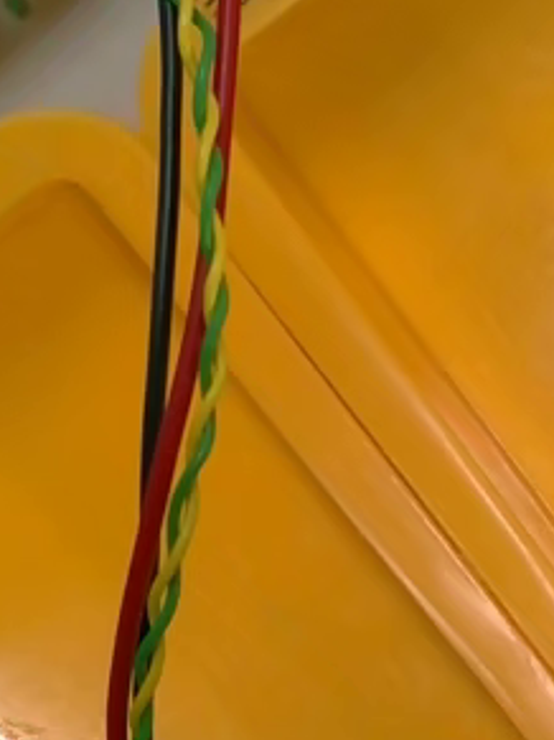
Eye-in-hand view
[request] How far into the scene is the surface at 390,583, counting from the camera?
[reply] 31.3 cm.
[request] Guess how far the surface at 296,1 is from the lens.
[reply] 19.8 cm.
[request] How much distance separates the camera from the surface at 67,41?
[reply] 25.9 cm.
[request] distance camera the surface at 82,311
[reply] 28.1 cm.
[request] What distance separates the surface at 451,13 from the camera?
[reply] 26.2 cm.
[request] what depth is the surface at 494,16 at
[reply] 26.3 cm.
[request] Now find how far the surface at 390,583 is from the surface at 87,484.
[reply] 9.7 cm.
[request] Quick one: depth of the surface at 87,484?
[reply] 29.8 cm.
